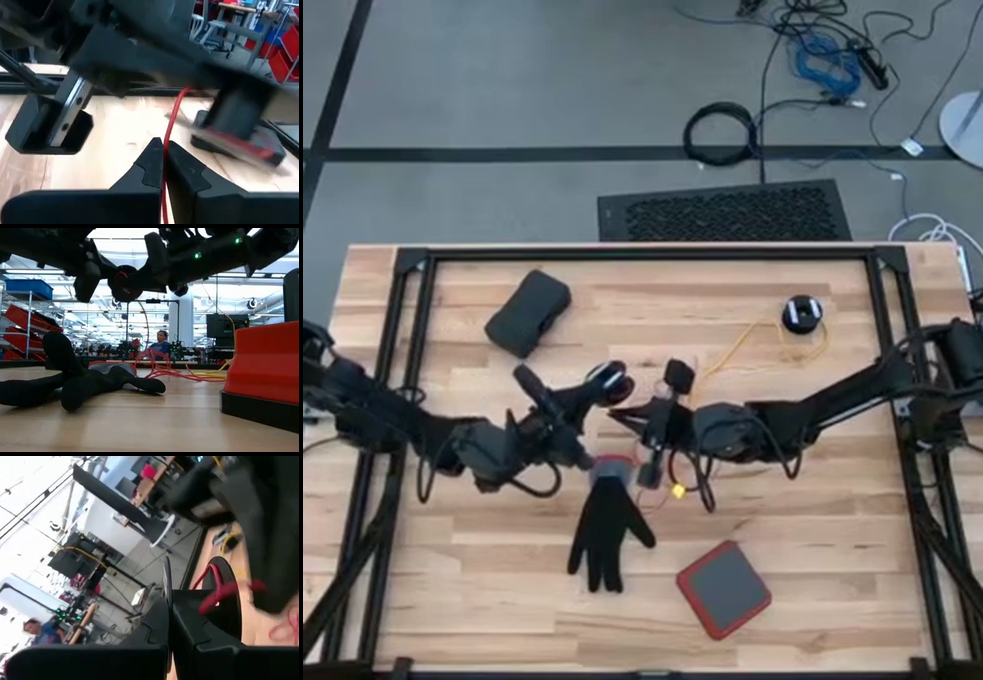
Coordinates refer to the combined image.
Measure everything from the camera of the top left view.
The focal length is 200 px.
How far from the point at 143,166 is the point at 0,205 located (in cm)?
24.3

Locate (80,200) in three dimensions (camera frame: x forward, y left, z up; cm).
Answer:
(3.4, 1.2, -1.5)

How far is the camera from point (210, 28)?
3223 mm

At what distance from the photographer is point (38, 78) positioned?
424mm

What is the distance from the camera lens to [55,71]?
53.3cm

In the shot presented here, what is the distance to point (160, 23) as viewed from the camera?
0.371ft

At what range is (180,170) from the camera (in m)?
0.07

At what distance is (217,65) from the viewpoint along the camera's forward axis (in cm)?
10.5

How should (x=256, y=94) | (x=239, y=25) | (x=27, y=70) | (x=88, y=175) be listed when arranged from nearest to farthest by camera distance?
1. (x=256, y=94)
2. (x=88, y=175)
3. (x=27, y=70)
4. (x=239, y=25)

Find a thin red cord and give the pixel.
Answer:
(172, 121)

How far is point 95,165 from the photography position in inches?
11.79

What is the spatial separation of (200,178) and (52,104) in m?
0.10

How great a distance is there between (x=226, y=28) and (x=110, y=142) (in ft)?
11.71

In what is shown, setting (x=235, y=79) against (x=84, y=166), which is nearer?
(x=235, y=79)

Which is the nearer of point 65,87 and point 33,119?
point 33,119

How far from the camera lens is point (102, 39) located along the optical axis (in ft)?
0.36

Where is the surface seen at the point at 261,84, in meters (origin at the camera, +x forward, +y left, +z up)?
(0.101, -0.056, 0.014)

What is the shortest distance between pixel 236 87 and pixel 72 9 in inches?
4.03
